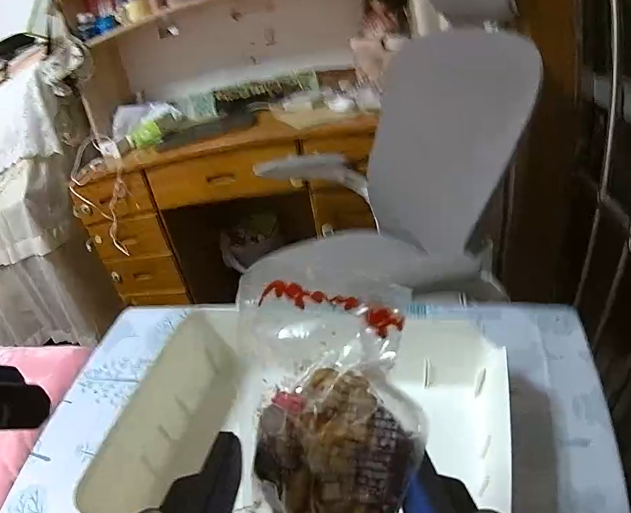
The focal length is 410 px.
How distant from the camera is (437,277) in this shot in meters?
0.517

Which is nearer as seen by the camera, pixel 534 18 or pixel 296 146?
pixel 534 18

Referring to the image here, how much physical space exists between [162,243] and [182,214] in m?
0.134

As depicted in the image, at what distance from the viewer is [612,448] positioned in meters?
0.275

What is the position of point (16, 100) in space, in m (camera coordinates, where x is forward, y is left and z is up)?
(1.155, 1.099, 0.652)

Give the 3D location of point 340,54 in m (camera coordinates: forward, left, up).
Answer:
(1.390, -0.091, 0.761)

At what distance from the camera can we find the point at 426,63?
0.762 meters

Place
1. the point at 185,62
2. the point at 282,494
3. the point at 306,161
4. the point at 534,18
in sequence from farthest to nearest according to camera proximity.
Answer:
the point at 185,62
the point at 306,161
the point at 534,18
the point at 282,494

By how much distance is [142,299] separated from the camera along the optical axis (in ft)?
4.783

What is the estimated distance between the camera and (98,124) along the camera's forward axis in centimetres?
136.3

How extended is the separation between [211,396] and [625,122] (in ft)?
2.276

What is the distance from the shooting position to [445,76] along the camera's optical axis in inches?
27.47

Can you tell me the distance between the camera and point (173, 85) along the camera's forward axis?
153.2cm

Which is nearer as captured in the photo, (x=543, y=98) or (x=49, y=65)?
(x=543, y=98)

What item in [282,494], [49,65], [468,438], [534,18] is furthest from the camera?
[49,65]

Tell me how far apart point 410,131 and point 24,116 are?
1323 millimetres

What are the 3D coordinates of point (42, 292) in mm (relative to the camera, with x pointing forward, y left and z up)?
(1382, 1098, -94)

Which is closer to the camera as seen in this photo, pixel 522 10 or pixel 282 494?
pixel 282 494

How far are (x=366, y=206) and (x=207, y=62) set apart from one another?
0.930m

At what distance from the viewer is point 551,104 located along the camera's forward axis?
0.624 m

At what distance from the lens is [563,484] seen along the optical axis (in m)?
0.262

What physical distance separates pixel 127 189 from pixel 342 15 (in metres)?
0.957

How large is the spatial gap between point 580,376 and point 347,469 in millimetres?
385
